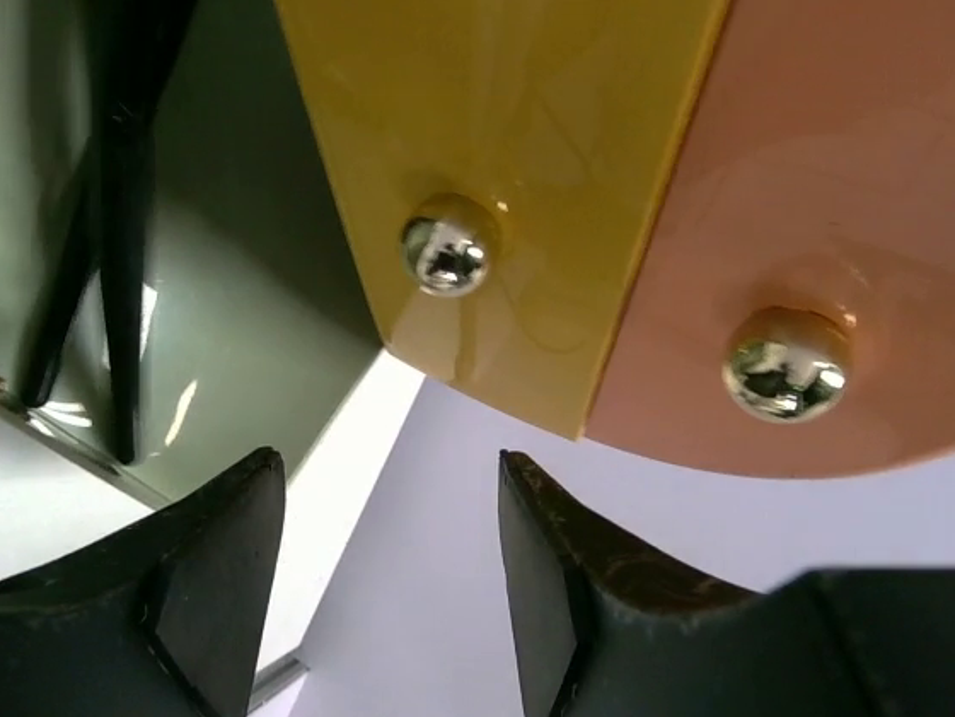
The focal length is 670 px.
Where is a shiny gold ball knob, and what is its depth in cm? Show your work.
Pixel: (788, 361)
Edge pixels: (786, 309), (786, 422)
Size in the image = 422 − 309 = 113 px
Real size ≈ 2.2 cm
Distance = focal length × real size / size in the image = 670 × 2.2 / 113 = 13.0 cm
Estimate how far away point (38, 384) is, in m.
0.210
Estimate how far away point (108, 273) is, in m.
0.197
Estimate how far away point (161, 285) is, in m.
0.229
